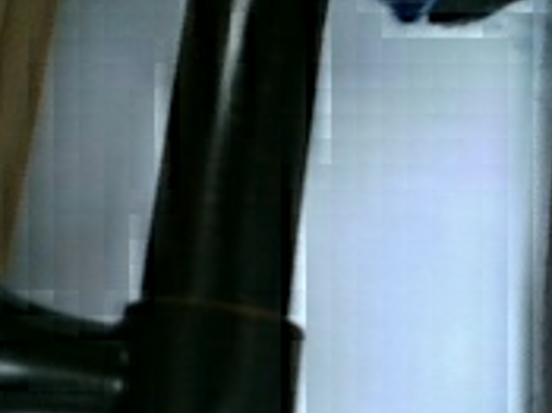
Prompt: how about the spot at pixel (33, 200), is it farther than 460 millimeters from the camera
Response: no

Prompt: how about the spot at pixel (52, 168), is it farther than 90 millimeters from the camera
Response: yes

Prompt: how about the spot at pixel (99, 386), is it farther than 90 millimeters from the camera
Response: yes

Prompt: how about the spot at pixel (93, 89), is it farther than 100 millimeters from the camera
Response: yes

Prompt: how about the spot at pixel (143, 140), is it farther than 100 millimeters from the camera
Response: yes

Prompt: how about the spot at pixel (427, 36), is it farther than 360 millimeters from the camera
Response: no

